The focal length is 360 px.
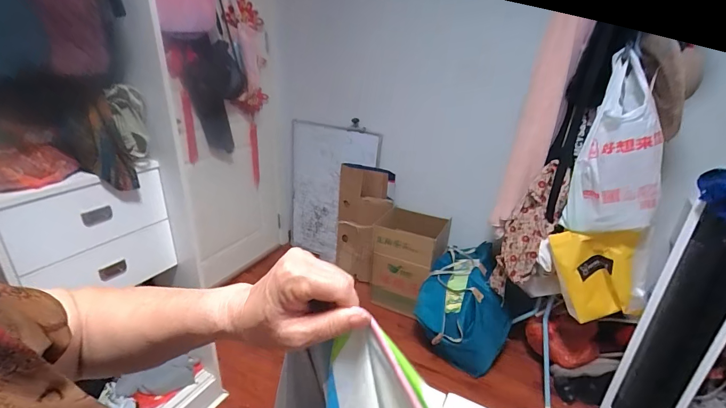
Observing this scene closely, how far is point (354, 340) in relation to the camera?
0.278 meters

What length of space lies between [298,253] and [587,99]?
1.257 metres

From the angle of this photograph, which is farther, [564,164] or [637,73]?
[564,164]

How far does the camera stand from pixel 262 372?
1.516 metres

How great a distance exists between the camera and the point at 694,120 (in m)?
1.102

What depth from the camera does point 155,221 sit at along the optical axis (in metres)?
1.149

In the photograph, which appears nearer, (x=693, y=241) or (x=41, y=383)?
(x=41, y=383)

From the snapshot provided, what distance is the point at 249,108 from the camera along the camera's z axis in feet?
6.686

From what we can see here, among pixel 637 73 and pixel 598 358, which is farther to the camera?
pixel 598 358

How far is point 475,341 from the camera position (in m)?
1.431

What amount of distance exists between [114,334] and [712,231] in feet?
4.057

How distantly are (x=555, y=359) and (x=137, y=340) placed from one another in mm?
1635

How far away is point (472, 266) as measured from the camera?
5.372 ft

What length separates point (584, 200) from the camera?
1.171 metres

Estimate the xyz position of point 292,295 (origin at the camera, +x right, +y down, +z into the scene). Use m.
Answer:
(-0.052, 0.068, 0.267)

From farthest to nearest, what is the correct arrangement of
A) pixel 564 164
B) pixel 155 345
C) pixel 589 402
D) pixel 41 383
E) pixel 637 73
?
pixel 589 402, pixel 564 164, pixel 637 73, pixel 155 345, pixel 41 383

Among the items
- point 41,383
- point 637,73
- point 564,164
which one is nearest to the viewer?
point 41,383

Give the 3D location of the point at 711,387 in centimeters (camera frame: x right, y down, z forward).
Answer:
(135.8, 71.6, 140.0)

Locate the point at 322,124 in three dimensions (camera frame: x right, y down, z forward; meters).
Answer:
(-0.237, -0.470, 2.117)

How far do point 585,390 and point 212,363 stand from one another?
4.854 ft

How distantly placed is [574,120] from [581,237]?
404 mm

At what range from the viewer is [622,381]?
1176mm

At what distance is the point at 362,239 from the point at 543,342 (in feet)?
3.277
